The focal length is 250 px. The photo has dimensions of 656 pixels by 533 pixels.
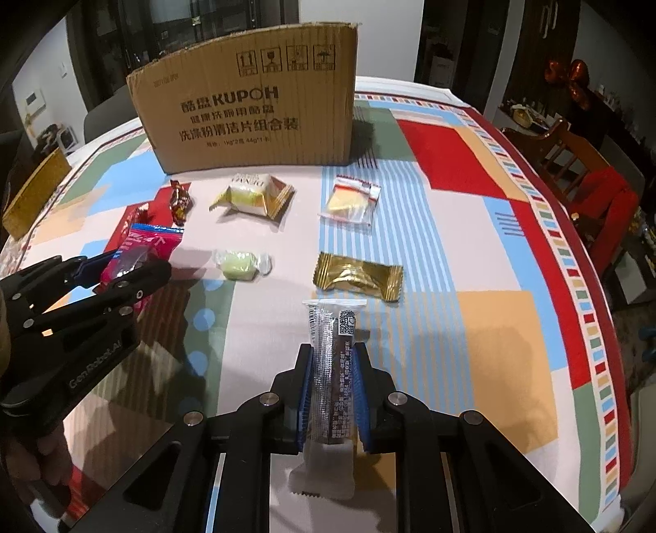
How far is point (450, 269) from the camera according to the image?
17.9 cm

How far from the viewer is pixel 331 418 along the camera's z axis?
0.103m

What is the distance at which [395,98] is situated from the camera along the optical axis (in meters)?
0.392

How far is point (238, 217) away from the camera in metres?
0.207

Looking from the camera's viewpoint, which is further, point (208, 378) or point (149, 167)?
point (149, 167)

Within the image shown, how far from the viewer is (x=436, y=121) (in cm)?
33.3

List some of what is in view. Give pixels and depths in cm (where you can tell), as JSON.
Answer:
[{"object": "clear wrapper", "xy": [332, 353]}, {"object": "woven basket", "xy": [35, 193]}, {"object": "patterned tablecloth", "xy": [492, 320], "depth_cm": 15.7}]

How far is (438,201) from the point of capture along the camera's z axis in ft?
0.719

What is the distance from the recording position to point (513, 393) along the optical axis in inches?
5.07

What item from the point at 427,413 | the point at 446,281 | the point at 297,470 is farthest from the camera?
the point at 446,281

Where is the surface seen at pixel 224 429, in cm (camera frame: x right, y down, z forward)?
(-3.2, 4.4, 6.2)

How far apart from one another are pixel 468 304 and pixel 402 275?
0.178 ft

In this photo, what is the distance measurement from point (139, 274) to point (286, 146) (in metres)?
0.182

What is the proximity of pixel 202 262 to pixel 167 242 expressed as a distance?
0.042m

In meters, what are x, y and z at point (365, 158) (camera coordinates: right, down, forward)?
(0.038, -0.138, 0.255)

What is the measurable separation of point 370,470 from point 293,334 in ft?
0.314

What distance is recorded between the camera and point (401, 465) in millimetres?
51

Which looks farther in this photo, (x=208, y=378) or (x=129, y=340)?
(x=208, y=378)
